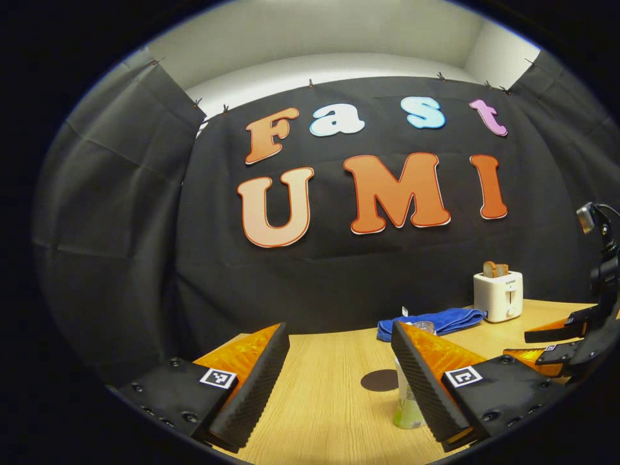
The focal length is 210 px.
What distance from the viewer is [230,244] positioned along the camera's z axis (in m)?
0.725

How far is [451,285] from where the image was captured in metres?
0.554

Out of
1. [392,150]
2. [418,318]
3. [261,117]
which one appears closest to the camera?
[418,318]

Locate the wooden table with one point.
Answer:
[319, 400]

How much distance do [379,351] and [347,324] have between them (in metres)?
0.203

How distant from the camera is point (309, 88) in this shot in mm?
850

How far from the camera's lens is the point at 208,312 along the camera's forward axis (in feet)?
2.298

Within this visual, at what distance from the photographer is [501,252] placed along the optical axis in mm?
493

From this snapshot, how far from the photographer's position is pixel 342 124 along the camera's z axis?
0.724 m

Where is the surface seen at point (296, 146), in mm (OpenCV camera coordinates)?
(-61, -383, 753)

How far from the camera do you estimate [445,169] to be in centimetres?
58.1

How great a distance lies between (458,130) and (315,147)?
0.599 m

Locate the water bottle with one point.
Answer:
[408,403]

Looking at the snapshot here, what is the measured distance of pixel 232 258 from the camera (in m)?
0.712

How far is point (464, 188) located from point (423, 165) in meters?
0.175

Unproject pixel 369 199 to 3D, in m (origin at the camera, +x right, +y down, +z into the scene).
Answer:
(0.186, -0.120, 0.622)

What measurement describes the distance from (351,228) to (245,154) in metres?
0.592

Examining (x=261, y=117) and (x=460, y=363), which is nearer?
(x=460, y=363)

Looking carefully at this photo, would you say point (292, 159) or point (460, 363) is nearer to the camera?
point (460, 363)
